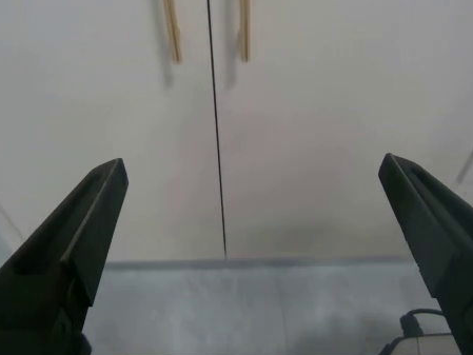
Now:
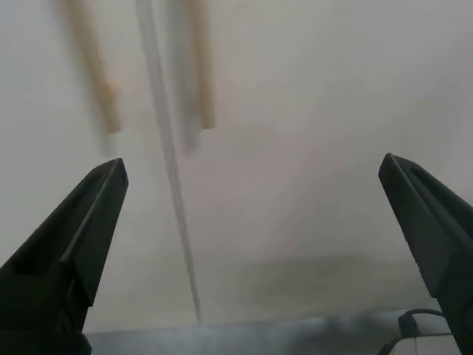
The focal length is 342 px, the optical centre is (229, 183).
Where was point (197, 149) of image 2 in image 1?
[235, 82]
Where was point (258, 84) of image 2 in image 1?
[282, 30]
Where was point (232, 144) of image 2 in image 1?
[261, 80]
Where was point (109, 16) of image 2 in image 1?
out of view
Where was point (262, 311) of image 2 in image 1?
[279, 249]
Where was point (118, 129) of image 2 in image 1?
[179, 61]
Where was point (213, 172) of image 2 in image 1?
[245, 103]
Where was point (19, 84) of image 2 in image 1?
[117, 26]
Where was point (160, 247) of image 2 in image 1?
[200, 173]
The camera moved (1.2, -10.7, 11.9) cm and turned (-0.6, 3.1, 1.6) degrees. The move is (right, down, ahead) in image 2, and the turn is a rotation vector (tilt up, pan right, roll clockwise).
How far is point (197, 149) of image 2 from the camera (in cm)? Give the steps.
Same point in image 1: (235, 82)
Lens distortion: small
With the camera's turn undone = (235, 82) rotated by (0.6, -3.1, -1.6) degrees = (214, 78)
Disparity in y = 78 - 149 = -71 px
Pixels from centre = 78 - 183 = -105 px
Depth = (focal length · move down - pixels from centre · move ahead) / disparity = (342 · (-10.7) - (-105) · 11.9) / (-71) = (-3659.4 - (-1249.5)) / (-71) = -2409.9 / (-71) = 33.9 cm
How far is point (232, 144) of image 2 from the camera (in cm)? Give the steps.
Same point in image 1: (261, 80)
Lens distortion: small
With the camera's turn undone = (261, 80) rotated by (0.6, -3.1, -1.6) degrees = (240, 76)
Disparity in y = 76 - 144 = -68 px
Pixels from centre = 76 - 183 = -107 px
Depth = (focal length · move down - pixels from centre · move ahead) / disparity = (342 · (-10.7) - (-107) · 11.9) / (-68) = (-3659.4 - (-1273.3)) / (-68) = -2386.1 / (-68) = 35.1 cm
